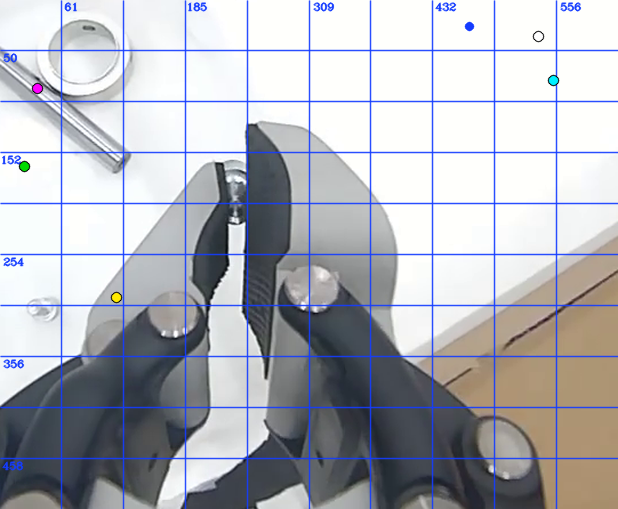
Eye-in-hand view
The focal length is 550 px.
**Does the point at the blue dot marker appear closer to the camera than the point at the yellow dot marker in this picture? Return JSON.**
{"answer": false}

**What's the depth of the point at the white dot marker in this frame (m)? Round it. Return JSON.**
{"answer_m": 0.33}

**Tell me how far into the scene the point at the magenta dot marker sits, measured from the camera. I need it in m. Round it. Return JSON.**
{"answer_m": 0.27}

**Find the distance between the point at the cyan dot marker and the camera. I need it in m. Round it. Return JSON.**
{"answer_m": 0.33}

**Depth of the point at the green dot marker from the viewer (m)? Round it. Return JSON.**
{"answer_m": 0.27}

